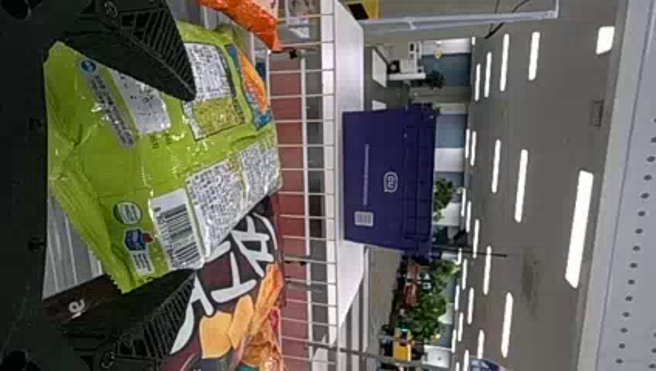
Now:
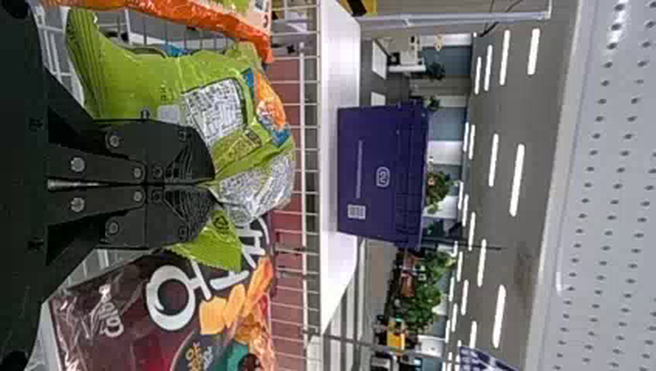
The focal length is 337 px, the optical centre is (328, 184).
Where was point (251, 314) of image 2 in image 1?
[260, 332]
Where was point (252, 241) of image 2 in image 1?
[259, 246]
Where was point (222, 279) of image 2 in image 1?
[225, 289]
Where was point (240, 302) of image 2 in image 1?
[248, 317]
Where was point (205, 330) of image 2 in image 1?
[207, 352]
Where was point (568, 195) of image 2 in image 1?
[623, 187]
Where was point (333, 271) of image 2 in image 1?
[341, 280]
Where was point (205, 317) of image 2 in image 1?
[206, 337]
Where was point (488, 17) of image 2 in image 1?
[493, 18]
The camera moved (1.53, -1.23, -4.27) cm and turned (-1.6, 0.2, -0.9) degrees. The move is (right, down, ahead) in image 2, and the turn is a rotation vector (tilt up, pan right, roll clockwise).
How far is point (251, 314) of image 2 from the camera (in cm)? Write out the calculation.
In image 1: (260, 332)
Lens distortion: small
Corrected for the turn = (260, 332) rotated by (1.6, -0.2, 0.9) degrees = (257, 320)
Parallax in x = 257 - 251 = 6 px, too small to triangulate
Depth: about 35.8 cm
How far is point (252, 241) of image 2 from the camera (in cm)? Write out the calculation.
In image 1: (259, 246)
Lens distortion: small
Corrected for the turn = (259, 246) rotated by (1.6, -0.2, 0.9) degrees = (257, 235)
Parallax in y = 235 - 241 = -6 px, too small to triangulate
Depth: about 33.8 cm
